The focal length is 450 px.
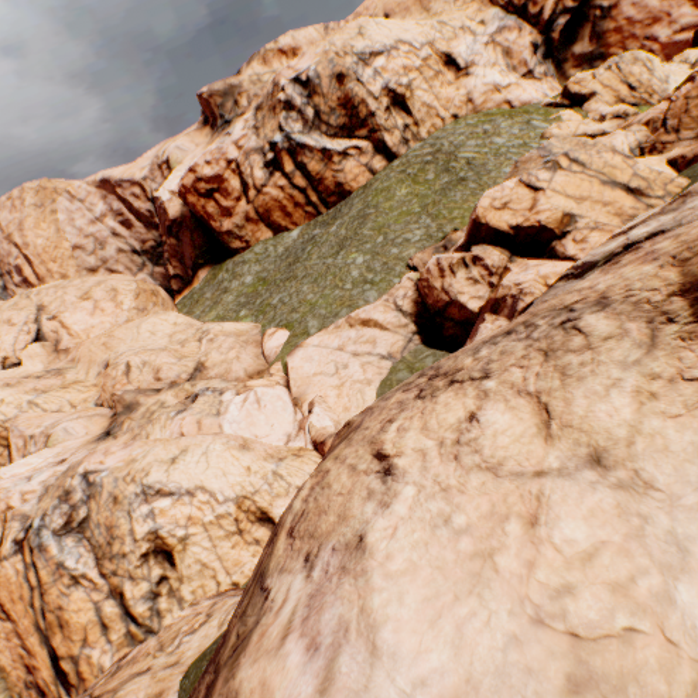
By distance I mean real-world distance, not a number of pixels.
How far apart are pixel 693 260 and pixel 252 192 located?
55.3m

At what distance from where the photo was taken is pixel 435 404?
270cm

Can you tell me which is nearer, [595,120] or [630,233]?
[630,233]

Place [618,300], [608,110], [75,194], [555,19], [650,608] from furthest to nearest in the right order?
[75,194] → [555,19] → [608,110] → [618,300] → [650,608]

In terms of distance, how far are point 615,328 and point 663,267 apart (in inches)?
15.3

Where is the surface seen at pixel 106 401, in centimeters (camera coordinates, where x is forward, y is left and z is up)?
(3435, 1892, -422)

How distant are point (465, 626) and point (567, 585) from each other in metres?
0.35

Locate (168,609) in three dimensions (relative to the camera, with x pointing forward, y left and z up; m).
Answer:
(18.05, 7.64, -11.05)

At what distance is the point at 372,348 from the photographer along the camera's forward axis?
94.9 ft

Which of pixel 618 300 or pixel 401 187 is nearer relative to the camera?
pixel 618 300

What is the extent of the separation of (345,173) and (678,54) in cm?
3932

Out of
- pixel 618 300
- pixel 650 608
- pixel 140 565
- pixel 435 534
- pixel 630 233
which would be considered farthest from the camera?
pixel 140 565

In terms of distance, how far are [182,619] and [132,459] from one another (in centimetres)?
1626

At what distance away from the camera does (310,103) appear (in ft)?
166

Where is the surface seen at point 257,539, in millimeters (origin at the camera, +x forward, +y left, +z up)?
(20099, 4235, -8816)

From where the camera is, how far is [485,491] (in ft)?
5.61

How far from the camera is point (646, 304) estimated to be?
2116mm

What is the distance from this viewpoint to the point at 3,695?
19.3 meters

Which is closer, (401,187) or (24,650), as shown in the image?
(24,650)

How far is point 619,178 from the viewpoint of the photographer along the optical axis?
85.3 ft

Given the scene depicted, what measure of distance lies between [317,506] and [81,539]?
21892 mm

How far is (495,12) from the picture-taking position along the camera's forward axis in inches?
2174

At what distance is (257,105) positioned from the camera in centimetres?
5432
